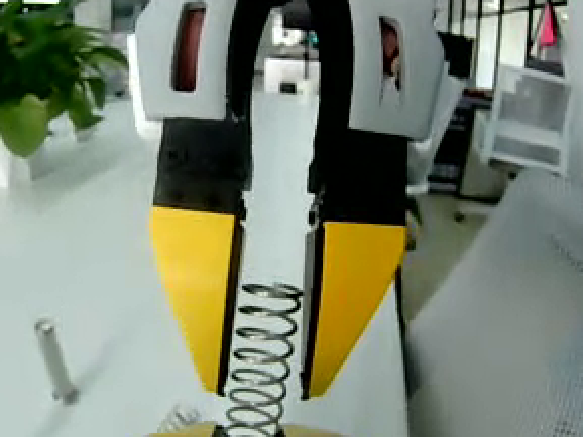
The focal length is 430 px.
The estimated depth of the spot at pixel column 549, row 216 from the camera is 22.7cm.
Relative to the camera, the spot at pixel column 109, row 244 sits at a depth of 41.2cm.
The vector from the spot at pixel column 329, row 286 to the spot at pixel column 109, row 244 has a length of 36.9cm.
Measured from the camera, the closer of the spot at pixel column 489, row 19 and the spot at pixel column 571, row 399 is the spot at pixel column 571, row 399.
